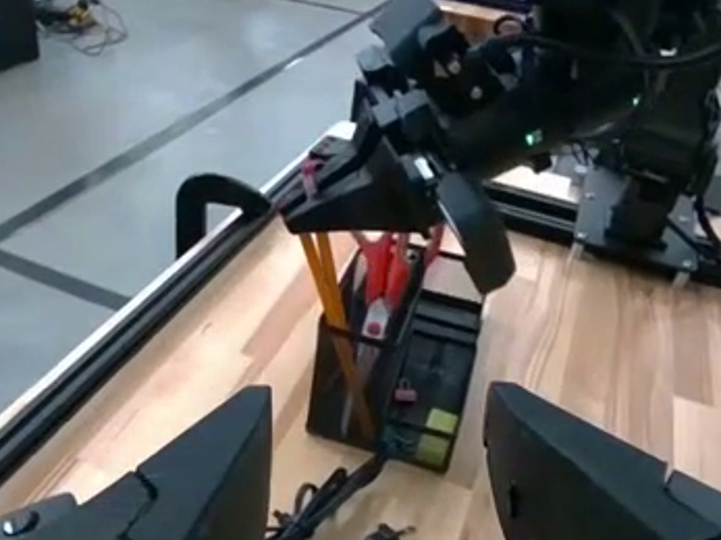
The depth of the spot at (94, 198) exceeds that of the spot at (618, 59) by 2198 mm.
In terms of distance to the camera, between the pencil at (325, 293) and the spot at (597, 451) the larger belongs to the pencil at (325, 293).
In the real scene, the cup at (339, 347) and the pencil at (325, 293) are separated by 42 mm, point to point.
